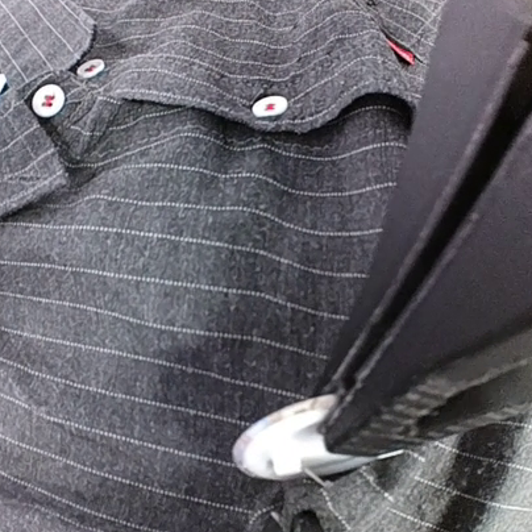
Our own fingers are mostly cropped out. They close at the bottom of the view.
Tell me which way, left or right, the TCP should go for the cloth at [109, 302].
left
what in-plane offset gets the end effector aligned with the brooch at [274, 449] in the wrist cam view
Answer in cm.
left: 0.4, then up: 2.3
What is the depth gap between the gripper fingertips and the cloth at [109, 302], along the approach direction only (cm)?
4.7
As seen by the hand camera, should the hand move up or down to line up on the cloth at [109, 302]?
up
